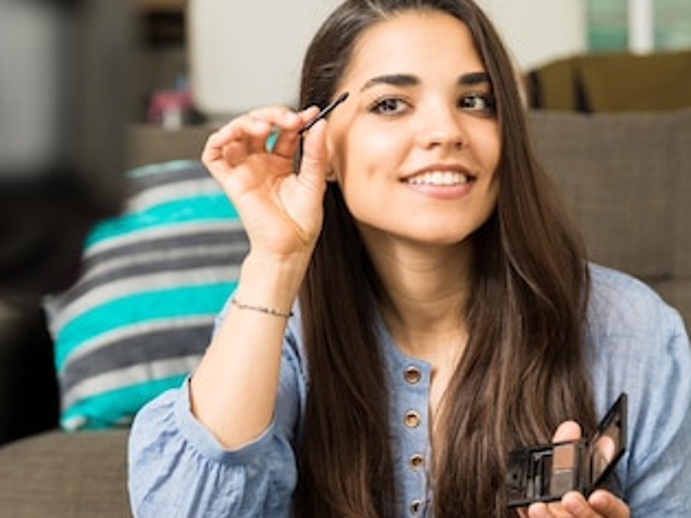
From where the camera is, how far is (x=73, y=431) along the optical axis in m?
1.96

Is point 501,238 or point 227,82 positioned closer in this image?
point 501,238

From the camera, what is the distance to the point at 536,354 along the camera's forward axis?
129 centimetres

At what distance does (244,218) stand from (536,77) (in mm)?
1642

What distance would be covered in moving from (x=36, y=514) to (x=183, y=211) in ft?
1.67

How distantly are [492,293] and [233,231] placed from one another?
78cm

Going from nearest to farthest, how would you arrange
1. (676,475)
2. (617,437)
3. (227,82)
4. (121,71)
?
(121,71)
(617,437)
(676,475)
(227,82)

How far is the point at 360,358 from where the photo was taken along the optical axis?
4.33 ft

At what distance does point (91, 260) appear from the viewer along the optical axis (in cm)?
205

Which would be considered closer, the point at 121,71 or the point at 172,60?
the point at 121,71

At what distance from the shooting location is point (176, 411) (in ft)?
3.92

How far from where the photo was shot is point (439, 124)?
4.16ft

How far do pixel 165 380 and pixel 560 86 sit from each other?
1.09m

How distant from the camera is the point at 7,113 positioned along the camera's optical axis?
361 millimetres

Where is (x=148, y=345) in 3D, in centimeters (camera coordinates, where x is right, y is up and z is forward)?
(-26, -12, 196)

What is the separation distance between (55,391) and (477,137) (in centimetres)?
107

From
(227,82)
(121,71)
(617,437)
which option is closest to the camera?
(121,71)

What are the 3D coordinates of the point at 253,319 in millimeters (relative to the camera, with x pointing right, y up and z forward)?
(-73, -47, 1163)

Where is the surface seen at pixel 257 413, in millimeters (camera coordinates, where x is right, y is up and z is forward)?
(-70, -123, 1177)

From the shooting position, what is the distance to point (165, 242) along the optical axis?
203 cm

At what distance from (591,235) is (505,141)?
865 mm

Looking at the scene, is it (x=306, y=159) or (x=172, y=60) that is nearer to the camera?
(x=306, y=159)

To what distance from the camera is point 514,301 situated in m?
1.30
